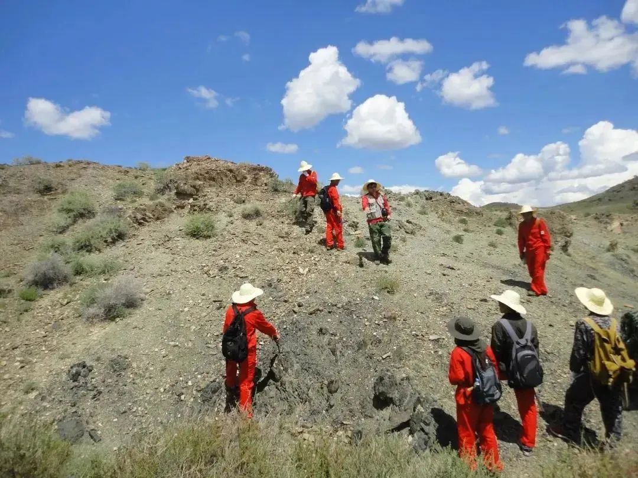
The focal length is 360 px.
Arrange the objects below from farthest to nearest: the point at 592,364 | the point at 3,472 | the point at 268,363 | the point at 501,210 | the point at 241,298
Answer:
the point at 501,210
the point at 268,363
the point at 241,298
the point at 592,364
the point at 3,472

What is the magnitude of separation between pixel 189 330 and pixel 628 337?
6.57m

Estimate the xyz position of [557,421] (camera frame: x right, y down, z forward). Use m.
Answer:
(2.82, 2.15, 4.30)

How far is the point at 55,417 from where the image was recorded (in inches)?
207

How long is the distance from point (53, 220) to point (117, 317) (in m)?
6.77

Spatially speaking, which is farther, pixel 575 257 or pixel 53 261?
pixel 575 257

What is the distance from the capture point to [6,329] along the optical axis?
284 inches

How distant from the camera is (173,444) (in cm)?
324

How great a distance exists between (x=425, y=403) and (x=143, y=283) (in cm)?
666

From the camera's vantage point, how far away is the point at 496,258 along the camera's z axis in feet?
34.7

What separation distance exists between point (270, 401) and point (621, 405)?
410 cm

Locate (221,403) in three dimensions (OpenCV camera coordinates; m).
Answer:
(-1.41, 2.39, 5.28)

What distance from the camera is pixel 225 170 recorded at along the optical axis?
13547 mm

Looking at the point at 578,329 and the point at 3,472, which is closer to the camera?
the point at 3,472

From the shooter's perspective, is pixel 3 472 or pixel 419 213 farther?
pixel 419 213

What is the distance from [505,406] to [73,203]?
43.9 feet

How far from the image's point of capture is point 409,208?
15297mm

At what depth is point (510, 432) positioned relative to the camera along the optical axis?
416 centimetres

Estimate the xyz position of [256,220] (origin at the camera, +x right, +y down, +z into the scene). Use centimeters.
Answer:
(-189, -56, 1091)

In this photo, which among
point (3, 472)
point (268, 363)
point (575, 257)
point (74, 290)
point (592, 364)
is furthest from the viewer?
point (575, 257)

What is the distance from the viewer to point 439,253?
9945 millimetres

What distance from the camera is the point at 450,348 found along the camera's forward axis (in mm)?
5516

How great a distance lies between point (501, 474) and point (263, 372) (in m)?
3.49
